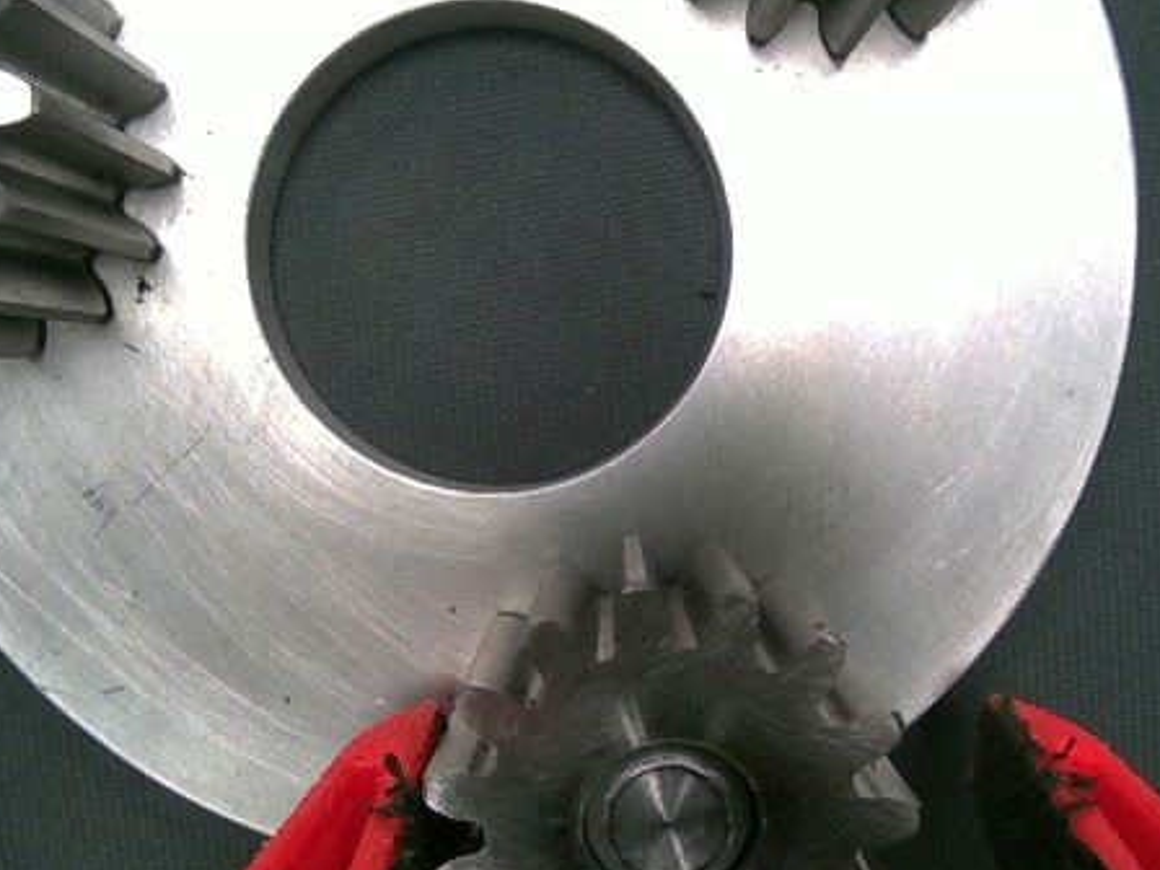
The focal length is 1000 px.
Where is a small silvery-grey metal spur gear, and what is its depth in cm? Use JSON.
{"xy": [658, 757], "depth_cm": 8.2}
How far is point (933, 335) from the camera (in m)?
0.104
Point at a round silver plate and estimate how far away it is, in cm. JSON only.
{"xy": [216, 578], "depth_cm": 10.4}
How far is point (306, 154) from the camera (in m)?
0.105
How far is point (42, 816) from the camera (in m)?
0.113
